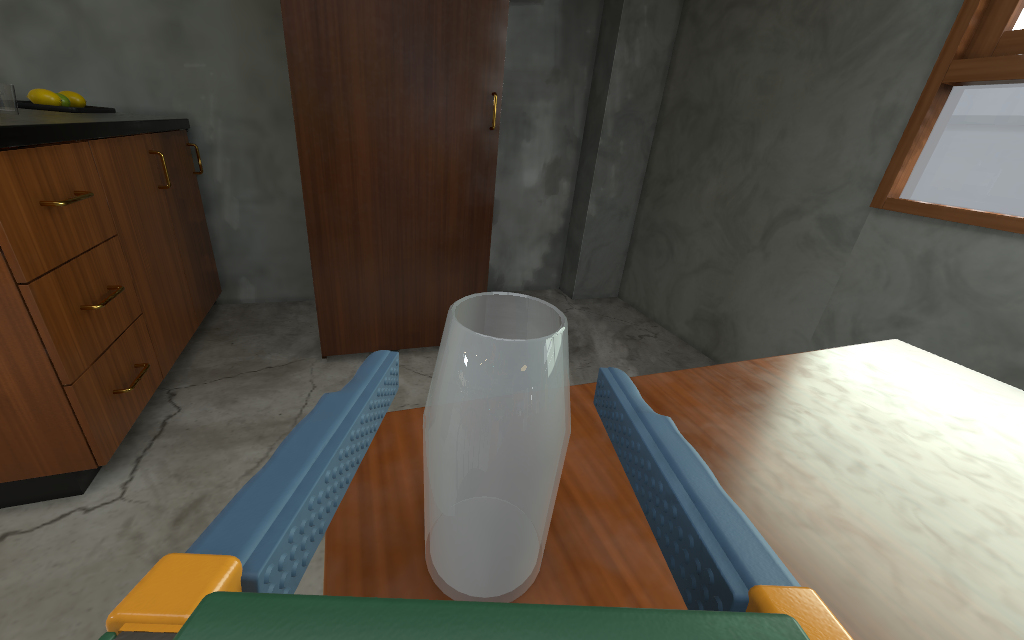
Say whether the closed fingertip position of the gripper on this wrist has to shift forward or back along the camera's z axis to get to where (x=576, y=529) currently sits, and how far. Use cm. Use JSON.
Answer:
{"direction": "forward", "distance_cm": 12.9}

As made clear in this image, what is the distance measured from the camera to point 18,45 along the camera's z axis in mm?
1534

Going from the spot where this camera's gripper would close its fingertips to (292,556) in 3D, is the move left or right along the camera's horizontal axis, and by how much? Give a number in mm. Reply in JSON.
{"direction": "left", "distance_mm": 37}

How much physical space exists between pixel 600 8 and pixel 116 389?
2696 mm

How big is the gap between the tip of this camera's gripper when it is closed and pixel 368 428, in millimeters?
59

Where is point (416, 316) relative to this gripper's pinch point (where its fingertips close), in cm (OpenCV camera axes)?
(-42.9, -4.0, 166.8)

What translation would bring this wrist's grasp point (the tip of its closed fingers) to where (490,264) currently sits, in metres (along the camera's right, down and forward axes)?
(-0.134, -0.384, 2.455)

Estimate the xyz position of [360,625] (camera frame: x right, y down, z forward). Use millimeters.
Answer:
(-19, 38, 50)

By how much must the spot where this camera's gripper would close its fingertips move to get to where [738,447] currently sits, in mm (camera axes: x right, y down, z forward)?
(228, 101, 230)

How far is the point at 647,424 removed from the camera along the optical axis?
124 mm

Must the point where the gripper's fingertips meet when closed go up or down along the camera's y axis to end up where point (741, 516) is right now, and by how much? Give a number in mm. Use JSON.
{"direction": "down", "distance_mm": 20}

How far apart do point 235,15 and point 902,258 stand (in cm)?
273.9

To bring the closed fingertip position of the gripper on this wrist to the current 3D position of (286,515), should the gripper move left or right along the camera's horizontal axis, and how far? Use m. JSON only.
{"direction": "left", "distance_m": 0.039}

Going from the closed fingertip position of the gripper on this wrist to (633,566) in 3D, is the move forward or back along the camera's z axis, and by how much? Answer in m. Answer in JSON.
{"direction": "forward", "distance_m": 0.108}

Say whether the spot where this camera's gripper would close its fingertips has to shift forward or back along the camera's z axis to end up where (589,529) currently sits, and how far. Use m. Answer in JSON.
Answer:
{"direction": "forward", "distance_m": 0.130}

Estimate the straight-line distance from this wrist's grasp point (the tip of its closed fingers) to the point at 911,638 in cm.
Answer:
31.7

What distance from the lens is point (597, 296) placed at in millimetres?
2794

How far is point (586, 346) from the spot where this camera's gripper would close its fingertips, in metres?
2.013

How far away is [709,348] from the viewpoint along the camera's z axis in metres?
2.146

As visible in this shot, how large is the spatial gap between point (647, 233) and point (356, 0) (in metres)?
1.894
